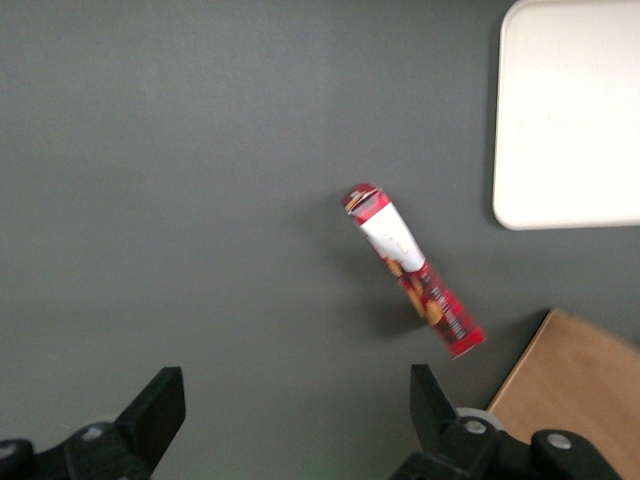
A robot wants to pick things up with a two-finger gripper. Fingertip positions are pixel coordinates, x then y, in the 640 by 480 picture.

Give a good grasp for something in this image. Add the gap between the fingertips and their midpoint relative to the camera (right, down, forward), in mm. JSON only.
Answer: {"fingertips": [[397, 282], [433, 257]], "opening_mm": 49, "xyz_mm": [104, 28, 435]}

